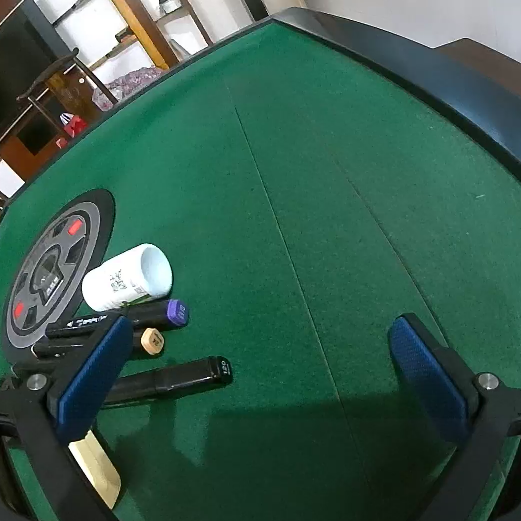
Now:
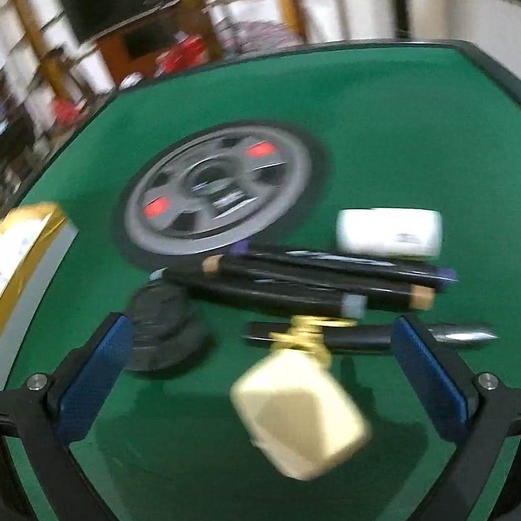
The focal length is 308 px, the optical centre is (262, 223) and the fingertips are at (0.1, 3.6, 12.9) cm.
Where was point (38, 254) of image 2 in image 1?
out of view
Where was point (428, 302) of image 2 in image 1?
[152, 346]
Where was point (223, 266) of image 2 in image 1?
[36, 350]
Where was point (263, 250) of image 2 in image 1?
[53, 329]
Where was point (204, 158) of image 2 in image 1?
[42, 253]
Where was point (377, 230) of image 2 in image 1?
[102, 286]
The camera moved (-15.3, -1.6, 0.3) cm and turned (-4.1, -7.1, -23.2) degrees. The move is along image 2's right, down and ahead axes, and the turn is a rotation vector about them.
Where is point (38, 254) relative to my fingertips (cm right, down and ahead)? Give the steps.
Match in image 1: out of view, so can't triangulate
Depth by eye ~ 24.3 cm
Right of the camera ~ -22.0 cm
Down from the camera ~ 3.0 cm
From the fingertips = (right, down, depth) - fingertips = (-22.0, 3.0, 24.3) - (0.1, 3.6, 12.9) = (-22.1, -0.6, 11.4) cm
Is that point where the fingertips would close? no
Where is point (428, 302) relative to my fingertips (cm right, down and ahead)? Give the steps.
Match in image 1: (152, 346)
Lens distortion: too large to triangulate
Depth by eye ~ 15.7 cm
Right of the camera ~ 9.7 cm
Down from the camera ~ 4.6 cm
From the fingertips = (right, down, depth) - fingertips = (9.7, 4.6, 15.7) - (0.1, 3.6, 12.9) = (9.6, 1.0, 2.8) cm
Is that point where the fingertips would close? no
